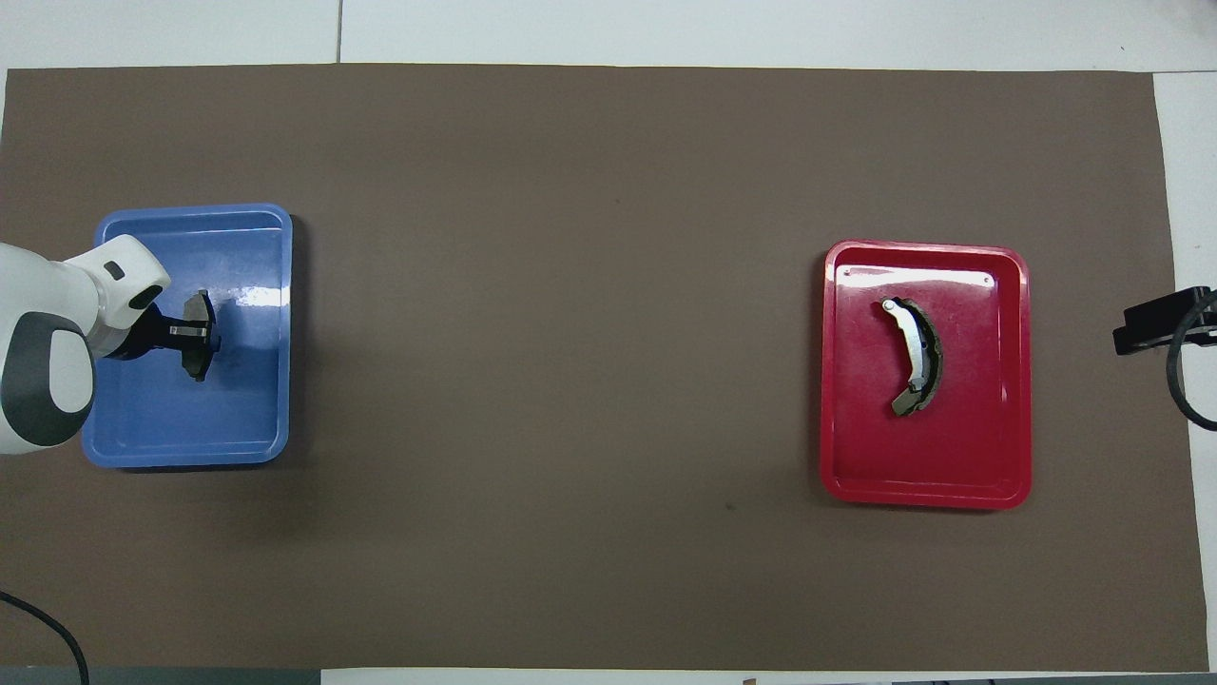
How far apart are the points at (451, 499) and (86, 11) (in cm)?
86.2
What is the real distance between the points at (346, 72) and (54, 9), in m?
0.438
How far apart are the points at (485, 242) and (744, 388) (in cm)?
39.6
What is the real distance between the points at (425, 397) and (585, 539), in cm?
27.7
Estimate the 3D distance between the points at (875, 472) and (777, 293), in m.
0.262
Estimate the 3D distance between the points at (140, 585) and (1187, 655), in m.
1.311
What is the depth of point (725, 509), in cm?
83.7
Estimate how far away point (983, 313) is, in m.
0.852
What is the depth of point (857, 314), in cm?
85.5
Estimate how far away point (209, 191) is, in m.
0.883
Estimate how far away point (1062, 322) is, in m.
0.857
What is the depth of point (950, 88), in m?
0.889
